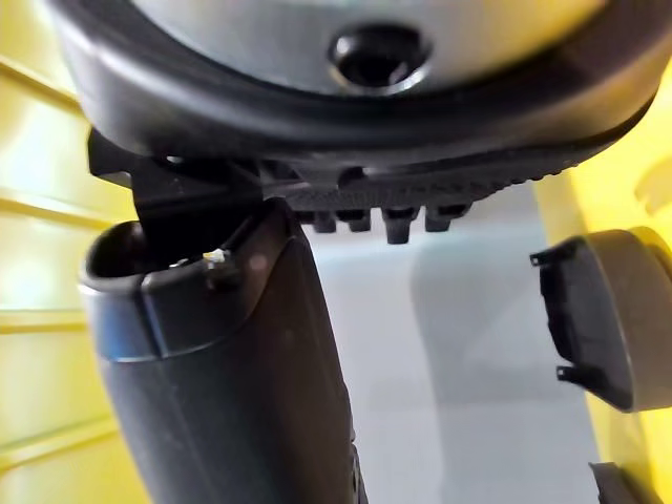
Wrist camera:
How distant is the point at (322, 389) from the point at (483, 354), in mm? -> About 149 mm.
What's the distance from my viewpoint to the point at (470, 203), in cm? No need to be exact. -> 8 cm or so.
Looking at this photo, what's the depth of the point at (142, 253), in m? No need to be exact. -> It's about 0.07 m away.
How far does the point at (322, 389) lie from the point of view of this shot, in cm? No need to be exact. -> I'd say 8 cm.
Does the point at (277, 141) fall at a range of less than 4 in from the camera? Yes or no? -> yes
